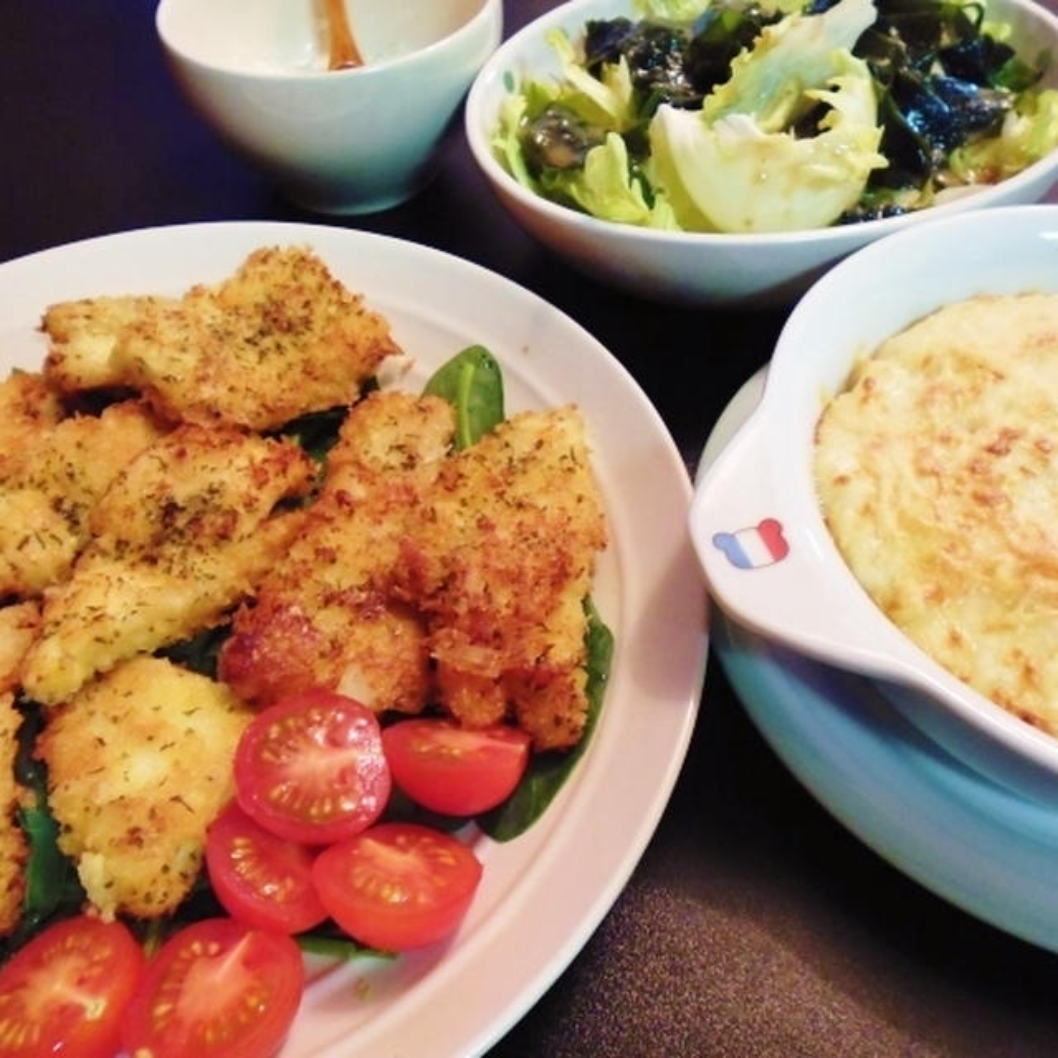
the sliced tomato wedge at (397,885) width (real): 2.3 centimeters
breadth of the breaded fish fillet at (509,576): 3.8 centimeters
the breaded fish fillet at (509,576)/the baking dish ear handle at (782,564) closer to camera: the baking dish ear handle
